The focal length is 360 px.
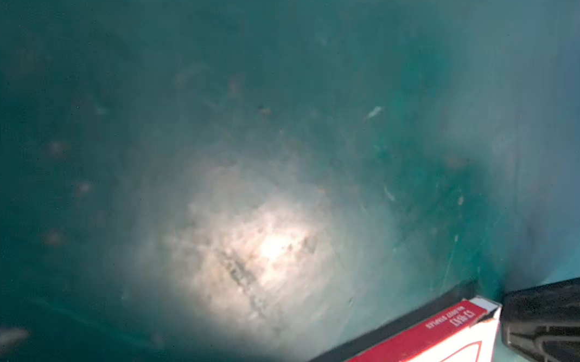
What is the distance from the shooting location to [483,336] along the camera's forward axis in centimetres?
11.6

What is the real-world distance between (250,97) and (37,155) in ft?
0.107

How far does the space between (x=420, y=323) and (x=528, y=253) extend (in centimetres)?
6.8

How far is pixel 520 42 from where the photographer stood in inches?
4.11

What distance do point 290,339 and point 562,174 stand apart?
131 millimetres

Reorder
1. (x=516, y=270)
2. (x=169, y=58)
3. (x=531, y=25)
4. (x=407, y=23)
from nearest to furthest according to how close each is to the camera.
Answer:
(x=169, y=58) → (x=407, y=23) → (x=531, y=25) → (x=516, y=270)

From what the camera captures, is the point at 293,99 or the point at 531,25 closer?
the point at 293,99

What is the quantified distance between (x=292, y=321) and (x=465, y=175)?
0.221ft

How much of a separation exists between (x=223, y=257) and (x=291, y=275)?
1.7 centimetres

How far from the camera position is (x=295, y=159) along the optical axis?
78mm

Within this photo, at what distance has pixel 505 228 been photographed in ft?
0.419

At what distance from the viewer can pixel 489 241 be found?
0.124m

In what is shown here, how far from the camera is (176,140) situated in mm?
66

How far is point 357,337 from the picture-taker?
0.099 meters

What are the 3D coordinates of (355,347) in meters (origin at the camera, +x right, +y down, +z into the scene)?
(0.019, 0.045, 0.100)

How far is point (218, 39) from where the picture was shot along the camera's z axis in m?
0.066

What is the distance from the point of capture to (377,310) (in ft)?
0.332

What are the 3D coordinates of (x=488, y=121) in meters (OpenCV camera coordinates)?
(0.062, -0.017, 0.107)

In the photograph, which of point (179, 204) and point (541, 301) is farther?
point (541, 301)

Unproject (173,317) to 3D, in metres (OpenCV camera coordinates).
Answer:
(-0.022, 0.025, 0.072)

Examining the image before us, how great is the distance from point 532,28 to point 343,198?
8.1cm

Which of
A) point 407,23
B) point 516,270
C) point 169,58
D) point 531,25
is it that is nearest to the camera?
point 169,58

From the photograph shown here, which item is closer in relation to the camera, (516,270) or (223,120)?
(223,120)
